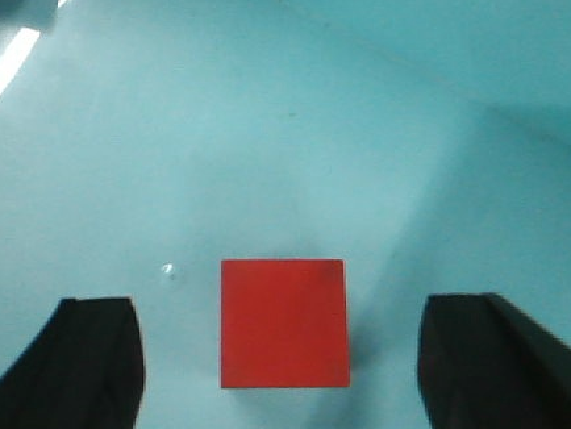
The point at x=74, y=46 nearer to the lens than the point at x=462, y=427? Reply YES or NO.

NO

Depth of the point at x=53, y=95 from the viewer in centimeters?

around 23.8 cm

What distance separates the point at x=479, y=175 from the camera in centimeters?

around 24.6 cm

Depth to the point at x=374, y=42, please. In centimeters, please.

around 24.2 cm

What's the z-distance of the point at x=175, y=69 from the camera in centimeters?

around 24.4 cm

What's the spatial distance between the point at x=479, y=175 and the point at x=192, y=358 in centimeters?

around 12.4 cm

